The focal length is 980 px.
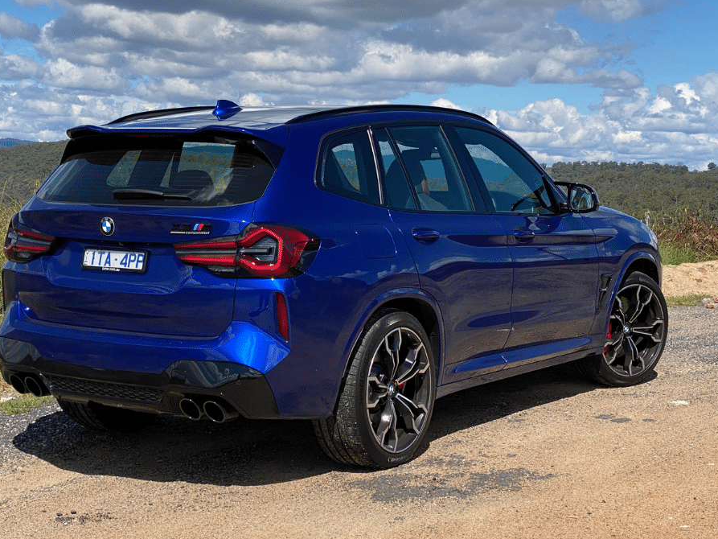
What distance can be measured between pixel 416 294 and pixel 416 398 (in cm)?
62

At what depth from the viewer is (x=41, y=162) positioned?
22138 millimetres

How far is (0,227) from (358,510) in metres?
7.90

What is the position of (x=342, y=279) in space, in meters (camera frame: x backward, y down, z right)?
(-4.63, 0.05, -0.08)

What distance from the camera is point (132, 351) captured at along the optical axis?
4493 mm

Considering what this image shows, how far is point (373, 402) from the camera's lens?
5023 mm

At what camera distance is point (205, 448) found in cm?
558

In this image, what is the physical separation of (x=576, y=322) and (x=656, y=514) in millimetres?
2304

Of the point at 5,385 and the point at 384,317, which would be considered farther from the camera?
the point at 5,385

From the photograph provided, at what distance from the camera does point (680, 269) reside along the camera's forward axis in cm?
1522

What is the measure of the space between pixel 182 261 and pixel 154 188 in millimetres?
437

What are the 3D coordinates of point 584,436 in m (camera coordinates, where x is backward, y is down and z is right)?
(-5.89, 0.99, 1.34)

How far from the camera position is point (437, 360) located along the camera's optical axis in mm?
5413

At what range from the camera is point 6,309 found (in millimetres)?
5044

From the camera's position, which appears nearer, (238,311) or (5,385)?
(238,311)

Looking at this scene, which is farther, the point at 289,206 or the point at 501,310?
the point at 501,310

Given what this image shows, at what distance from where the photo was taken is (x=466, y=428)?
6121 mm

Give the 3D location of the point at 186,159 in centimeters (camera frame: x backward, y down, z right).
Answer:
(-471, -53, -83)

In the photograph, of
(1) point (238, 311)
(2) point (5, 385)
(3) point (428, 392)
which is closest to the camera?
(1) point (238, 311)

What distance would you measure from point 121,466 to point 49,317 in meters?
0.97

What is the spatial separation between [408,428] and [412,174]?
1.38 meters

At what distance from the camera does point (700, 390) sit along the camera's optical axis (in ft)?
23.4

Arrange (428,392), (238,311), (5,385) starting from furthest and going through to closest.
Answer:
(5,385) → (428,392) → (238,311)
